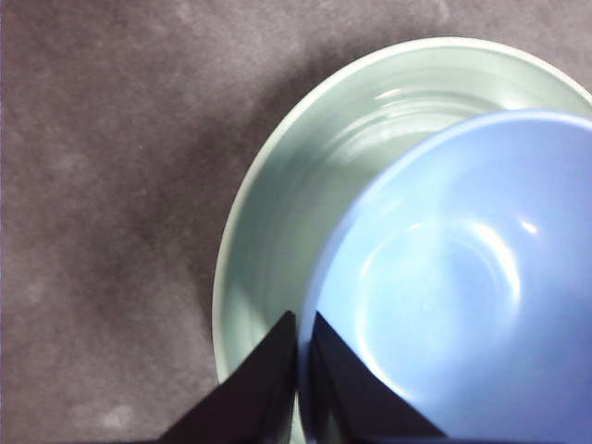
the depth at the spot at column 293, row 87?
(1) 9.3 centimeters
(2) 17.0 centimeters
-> (2)
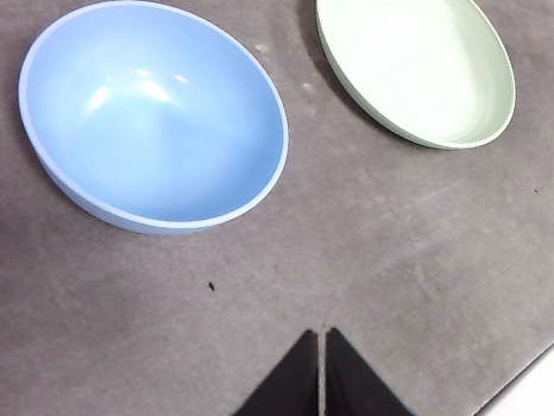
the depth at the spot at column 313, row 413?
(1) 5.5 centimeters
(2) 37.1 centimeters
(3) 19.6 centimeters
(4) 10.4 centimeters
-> (4)
